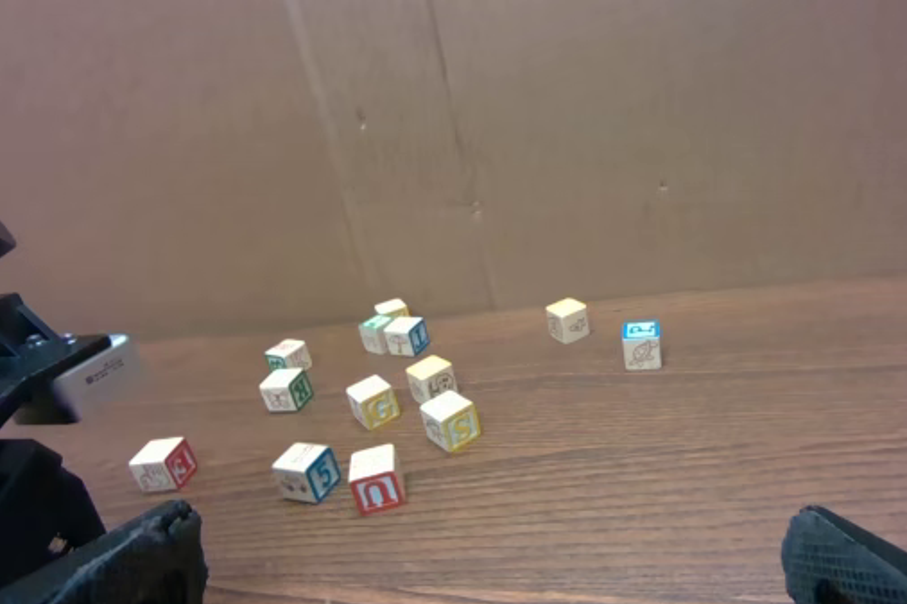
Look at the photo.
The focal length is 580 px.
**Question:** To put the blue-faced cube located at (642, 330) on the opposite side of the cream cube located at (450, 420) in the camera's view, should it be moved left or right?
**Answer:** left

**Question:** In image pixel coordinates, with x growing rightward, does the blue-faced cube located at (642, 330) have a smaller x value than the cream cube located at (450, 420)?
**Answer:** no

